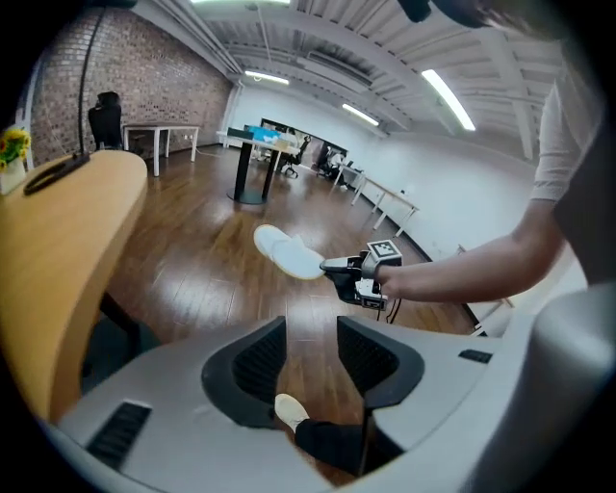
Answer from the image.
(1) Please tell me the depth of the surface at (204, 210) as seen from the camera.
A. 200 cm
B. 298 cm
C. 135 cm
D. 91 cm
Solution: C. 135 cm
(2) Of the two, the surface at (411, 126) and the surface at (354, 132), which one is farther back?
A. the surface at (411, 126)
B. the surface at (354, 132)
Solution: B. the surface at (354, 132)
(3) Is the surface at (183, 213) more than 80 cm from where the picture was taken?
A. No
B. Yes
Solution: B. Yes
